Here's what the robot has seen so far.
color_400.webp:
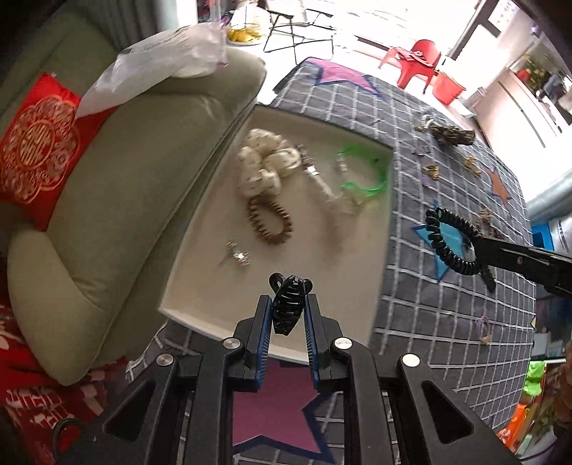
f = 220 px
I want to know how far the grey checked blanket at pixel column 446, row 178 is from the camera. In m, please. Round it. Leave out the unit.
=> 0.32
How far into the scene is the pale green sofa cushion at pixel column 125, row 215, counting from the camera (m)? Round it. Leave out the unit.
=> 0.34
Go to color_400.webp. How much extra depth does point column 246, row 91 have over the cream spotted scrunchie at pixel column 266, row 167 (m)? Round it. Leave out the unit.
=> 0.22
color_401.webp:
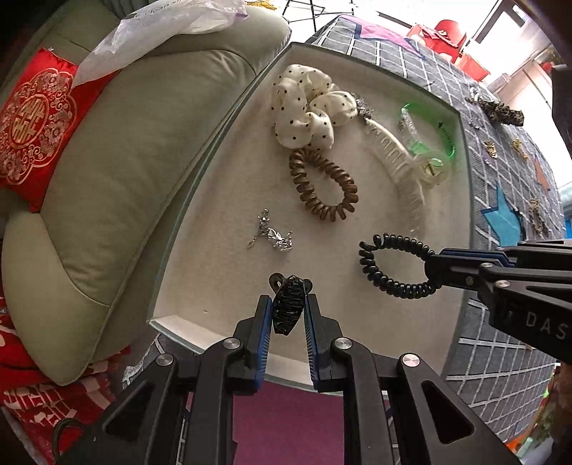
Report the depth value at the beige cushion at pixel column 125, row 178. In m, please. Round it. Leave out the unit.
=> 0.27
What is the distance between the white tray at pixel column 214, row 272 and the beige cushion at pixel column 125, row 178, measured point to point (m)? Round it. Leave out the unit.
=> 0.27
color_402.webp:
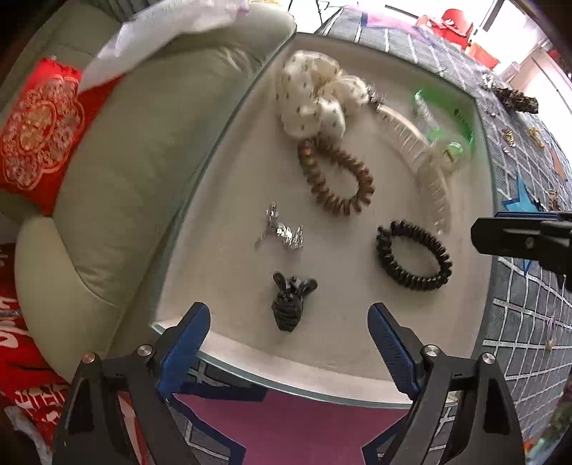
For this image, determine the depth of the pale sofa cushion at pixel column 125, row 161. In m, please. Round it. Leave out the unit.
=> 0.27
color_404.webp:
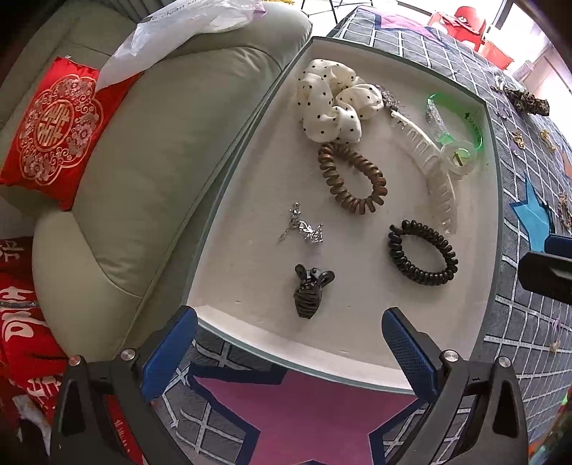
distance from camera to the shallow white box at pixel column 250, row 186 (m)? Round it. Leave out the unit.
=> 0.16
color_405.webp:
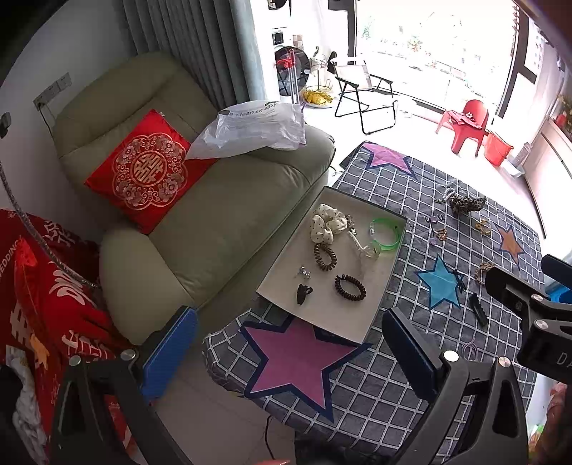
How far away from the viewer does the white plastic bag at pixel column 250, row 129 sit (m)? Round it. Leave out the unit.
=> 0.73
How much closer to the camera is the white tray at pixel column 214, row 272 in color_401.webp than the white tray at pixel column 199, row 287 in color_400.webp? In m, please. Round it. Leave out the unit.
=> 0.07
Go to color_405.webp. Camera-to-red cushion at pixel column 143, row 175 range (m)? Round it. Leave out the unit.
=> 0.65
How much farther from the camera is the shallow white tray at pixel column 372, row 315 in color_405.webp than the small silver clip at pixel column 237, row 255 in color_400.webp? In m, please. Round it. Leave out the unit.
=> 0.12
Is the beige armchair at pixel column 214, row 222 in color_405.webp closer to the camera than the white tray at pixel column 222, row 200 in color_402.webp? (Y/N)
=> N
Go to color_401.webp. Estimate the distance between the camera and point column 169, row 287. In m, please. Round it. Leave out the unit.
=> 0.13
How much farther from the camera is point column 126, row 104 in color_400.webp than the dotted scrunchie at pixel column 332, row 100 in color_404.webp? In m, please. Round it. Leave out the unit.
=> 0.25
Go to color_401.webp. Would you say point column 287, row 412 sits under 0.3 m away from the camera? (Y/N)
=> Y
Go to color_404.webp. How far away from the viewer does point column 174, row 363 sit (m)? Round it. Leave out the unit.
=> 0.08
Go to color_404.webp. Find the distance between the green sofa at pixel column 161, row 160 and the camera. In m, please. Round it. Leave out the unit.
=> 0.30
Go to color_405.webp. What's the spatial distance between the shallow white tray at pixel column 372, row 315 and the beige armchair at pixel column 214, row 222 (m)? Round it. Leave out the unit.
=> 0.51
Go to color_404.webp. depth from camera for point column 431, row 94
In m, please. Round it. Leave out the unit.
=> 0.16
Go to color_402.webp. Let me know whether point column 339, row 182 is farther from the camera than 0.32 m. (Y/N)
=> N
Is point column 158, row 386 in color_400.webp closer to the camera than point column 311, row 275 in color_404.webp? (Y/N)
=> Y
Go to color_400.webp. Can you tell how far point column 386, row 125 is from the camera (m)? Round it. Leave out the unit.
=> 0.34
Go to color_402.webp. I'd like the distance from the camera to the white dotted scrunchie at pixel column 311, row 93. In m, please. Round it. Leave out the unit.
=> 0.12
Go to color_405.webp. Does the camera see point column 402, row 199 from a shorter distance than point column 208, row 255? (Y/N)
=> Y
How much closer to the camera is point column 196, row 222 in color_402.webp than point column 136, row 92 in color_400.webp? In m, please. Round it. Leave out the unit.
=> 0.23
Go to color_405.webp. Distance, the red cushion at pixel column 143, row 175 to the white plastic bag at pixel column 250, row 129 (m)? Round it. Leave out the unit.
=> 0.44
